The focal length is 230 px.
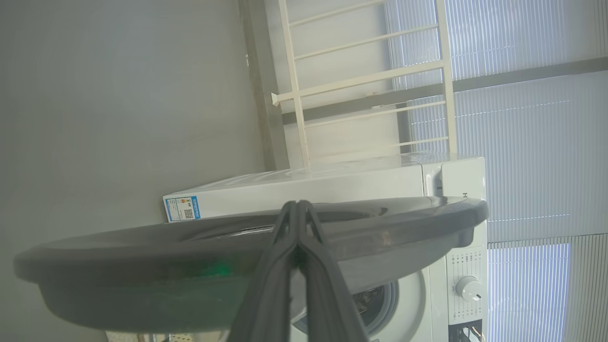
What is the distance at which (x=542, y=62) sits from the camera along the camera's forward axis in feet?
3.211

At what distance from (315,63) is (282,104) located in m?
0.256

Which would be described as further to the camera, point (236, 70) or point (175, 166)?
point (236, 70)

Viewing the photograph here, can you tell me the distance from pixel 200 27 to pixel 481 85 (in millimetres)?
1234

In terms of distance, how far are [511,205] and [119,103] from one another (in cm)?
158.0

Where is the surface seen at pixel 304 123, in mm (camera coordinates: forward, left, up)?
(1197, -6, 215)

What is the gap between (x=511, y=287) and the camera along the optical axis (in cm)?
112.2

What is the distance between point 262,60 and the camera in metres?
1.120

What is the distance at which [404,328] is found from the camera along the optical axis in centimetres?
53.0

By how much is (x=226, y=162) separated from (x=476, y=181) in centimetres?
78.1

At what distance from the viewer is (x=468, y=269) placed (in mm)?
468

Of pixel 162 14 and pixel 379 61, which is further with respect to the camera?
pixel 379 61

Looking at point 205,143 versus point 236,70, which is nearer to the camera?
point 205,143

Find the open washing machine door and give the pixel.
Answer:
(143, 257)

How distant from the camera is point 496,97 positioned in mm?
1038

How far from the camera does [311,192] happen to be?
20.02 inches

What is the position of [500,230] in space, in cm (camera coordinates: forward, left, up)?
(110.9, -97.3, -31.8)

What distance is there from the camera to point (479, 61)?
1.031m
